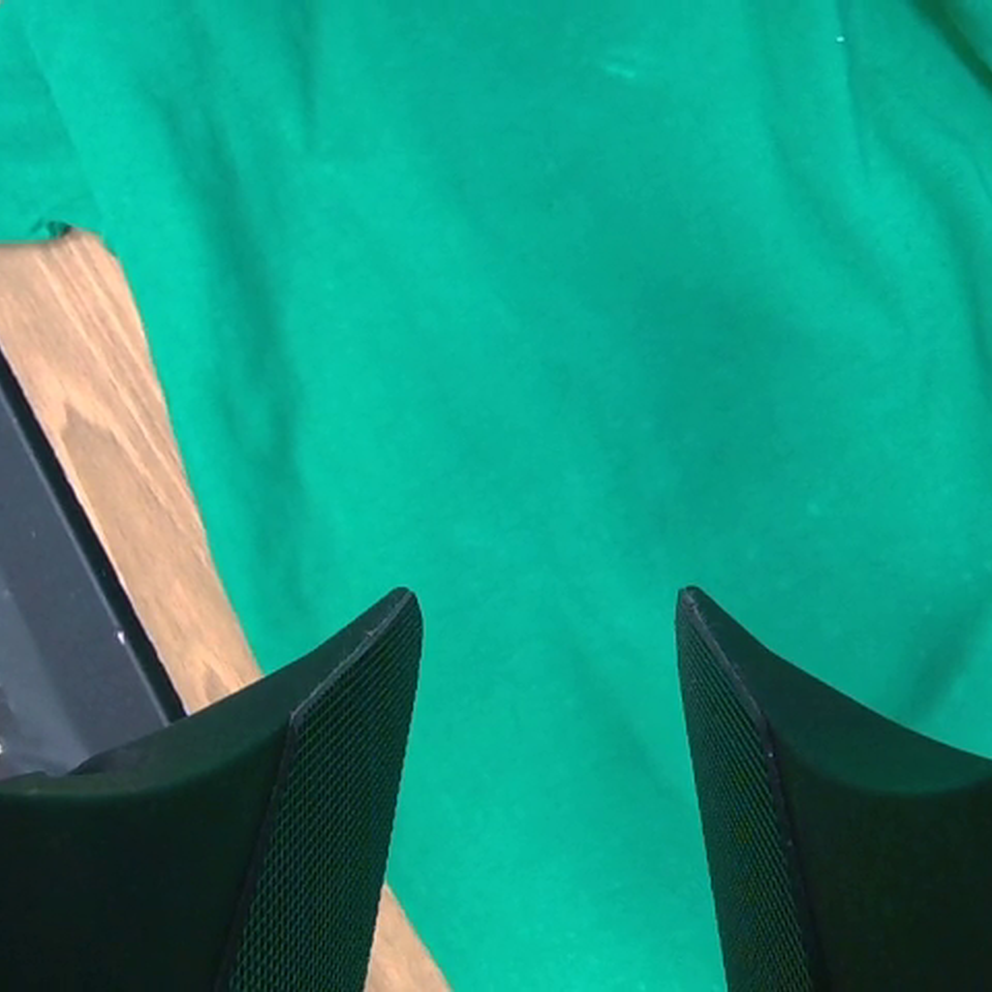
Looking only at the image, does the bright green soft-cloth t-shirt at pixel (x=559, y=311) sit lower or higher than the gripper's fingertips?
The bright green soft-cloth t-shirt at pixel (x=559, y=311) is higher in the image.

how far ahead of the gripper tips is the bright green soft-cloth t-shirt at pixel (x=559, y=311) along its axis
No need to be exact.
It's 11 centimeters.

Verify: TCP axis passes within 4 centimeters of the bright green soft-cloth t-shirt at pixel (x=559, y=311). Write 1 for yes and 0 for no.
1

